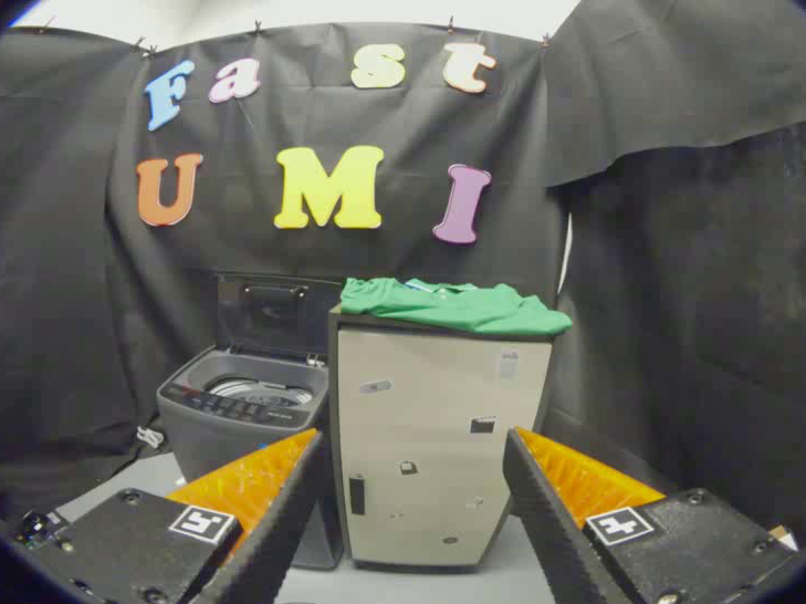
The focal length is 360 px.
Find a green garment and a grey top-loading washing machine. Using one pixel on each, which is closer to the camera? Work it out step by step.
Green garment: pixel (457, 303), depth ≈ 61.2 cm
Grey top-loading washing machine: pixel (241, 414), depth ≈ 55.2 cm
Comparison: 55.2 < 61.2
Answer: grey top-loading washing machine
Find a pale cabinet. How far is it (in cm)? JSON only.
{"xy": [429, 447], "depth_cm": 59.9}
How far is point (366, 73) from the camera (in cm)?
102.1
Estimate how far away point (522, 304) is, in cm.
65.1
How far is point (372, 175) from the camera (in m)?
1.09
